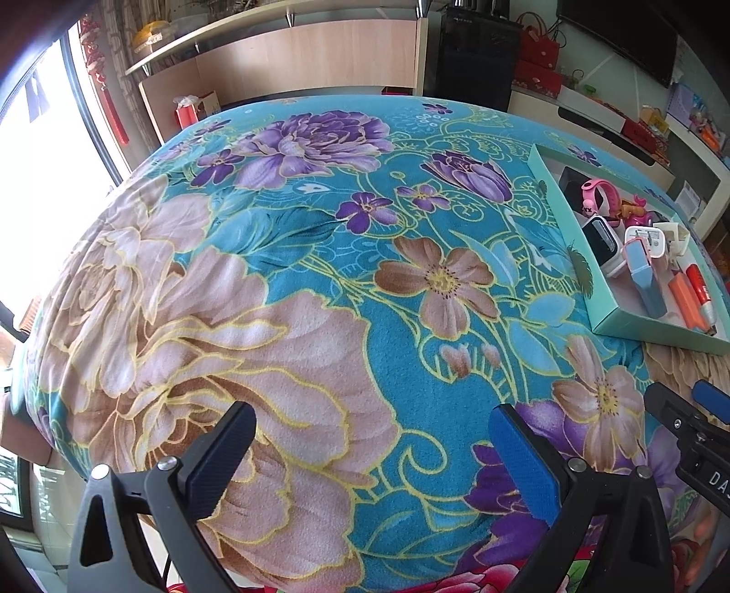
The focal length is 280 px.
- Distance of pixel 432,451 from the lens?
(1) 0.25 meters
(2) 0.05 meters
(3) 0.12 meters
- 3
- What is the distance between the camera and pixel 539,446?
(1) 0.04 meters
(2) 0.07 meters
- 2
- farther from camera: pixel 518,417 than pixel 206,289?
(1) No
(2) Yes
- 1
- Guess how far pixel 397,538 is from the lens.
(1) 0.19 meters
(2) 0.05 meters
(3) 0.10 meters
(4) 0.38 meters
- 3
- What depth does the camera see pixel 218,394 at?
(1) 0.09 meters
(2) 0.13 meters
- 2
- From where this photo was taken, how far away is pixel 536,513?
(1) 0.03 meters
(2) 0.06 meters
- 2
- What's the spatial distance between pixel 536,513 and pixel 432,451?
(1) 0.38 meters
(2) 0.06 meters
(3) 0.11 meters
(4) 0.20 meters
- 2
